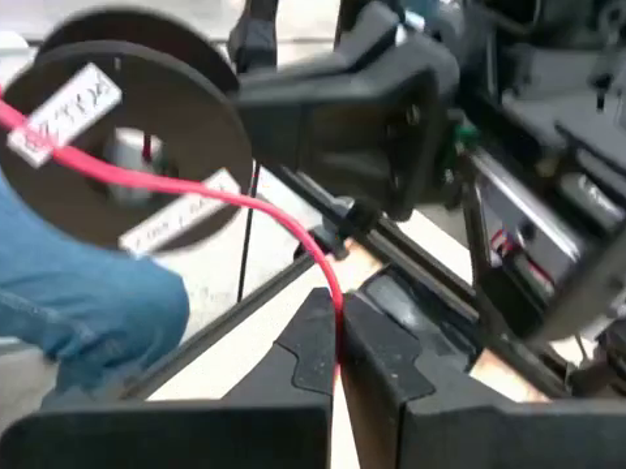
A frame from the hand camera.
depth at the surface at <591, 278>: 9 cm
farther from camera (the surface at <387, 166> vs the surface at <288, 377>): The surface at <387, 166>
lens-to-surface at <12, 332> distance: 48 cm
depth order the surface at <58, 239> vs the surface at <20, 21> - farther: The surface at <20, 21>
the surface at <393, 120> depth value: 14 cm
